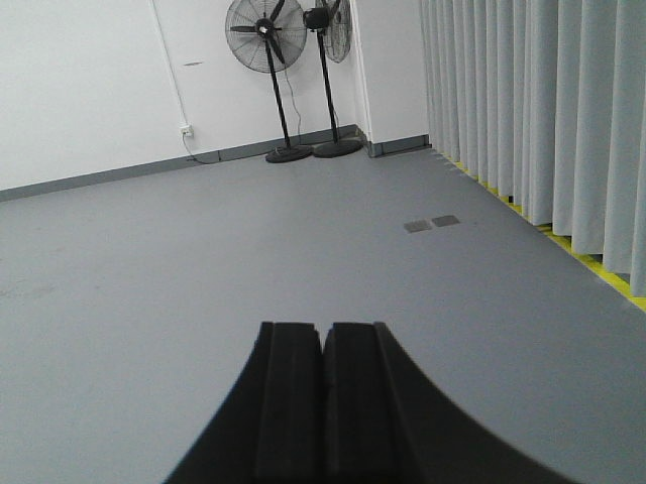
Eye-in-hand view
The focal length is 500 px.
The spot at pixel (283,92) is more remote from the camera than the yellow floor strip @ (606,277) by 2.18 m.
Of the spot at pixel (199,404) and the spot at pixel (59,97), the more distant from the viewpoint is the spot at pixel (59,97).
The distance between the camera and the spot at pixel (407,447) comes out to 0.09 m.
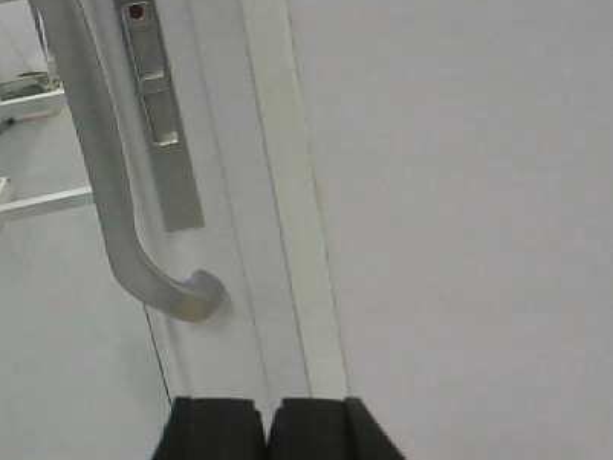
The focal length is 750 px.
Of the spot at pixel (205,167) and the spot at pixel (606,260), the more distant from the viewpoint is the spot at pixel (606,260).
The distance between the camera and the narrow lock plate @ (153,80) comes out to 0.46 m.
